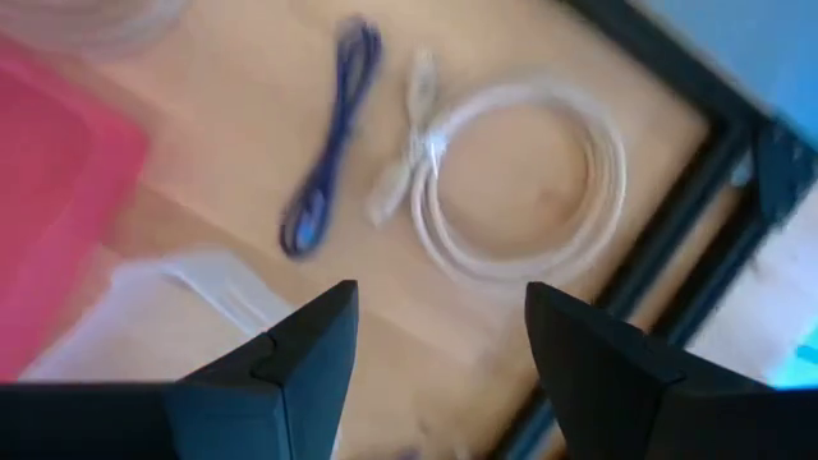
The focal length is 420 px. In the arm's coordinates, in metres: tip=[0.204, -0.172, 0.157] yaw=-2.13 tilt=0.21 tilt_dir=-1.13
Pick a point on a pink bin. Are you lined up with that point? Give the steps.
Pink bin: at (72, 147)
Spot straight below the gripper: (393, 208)
Gap right in the image ≈ -0.193 m
Gap up in the image ≈ 0.041 m
Image right, in the arm's axes = (cos(yaw), sin(yaw)) = (cos(-2.13), sin(-2.13)) = (-0.531, -0.848)
Image up, in the arm's axes = (-sin(yaw), cos(yaw)) = (0.848, -0.531)
Move = gap right * image right + gap up * image up = -0.193 * (-0.531, -0.848) + 0.041 * (0.848, -0.531) = (0.137, 0.142) m
New position = tip + move = (0.204, -0.172) + (0.137, 0.142) = (0.341, -0.030) m
Length of the move = sqrt(0.137^2 + 0.142^2) = 0.197 m
Lined up (within 0.02 m)? 0.197 >= 0.02, so no
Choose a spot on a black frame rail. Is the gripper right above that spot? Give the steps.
Black frame rail: at (748, 133)
Spot straight below the gripper: (393, 208)
Gap right in the image ≈ 0.243 m
Gap up in the image ≈ 0.051 m
Image right, in the arm's axes = (cos(yaw), sin(yaw)) = (cos(-2.13), sin(-2.13)) = (-0.531, -0.848)
Image up, in the arm's axes = (-sin(yaw), cos(yaw)) = (0.848, -0.531)
Move = gap right * image right + gap up * image up = 0.243 * (-0.531, -0.848) + 0.051 * (0.848, -0.531) = (-0.086, -0.233) m
New position = tip + move = (0.204, -0.172) + (-0.086, -0.233) = (0.118, -0.405) m
Length of the move = sqrt((-0.086)^2 + (-0.233)^2) = 0.248 m
Lined up (within 0.02 m)? 0.248 >= 0.02, so no
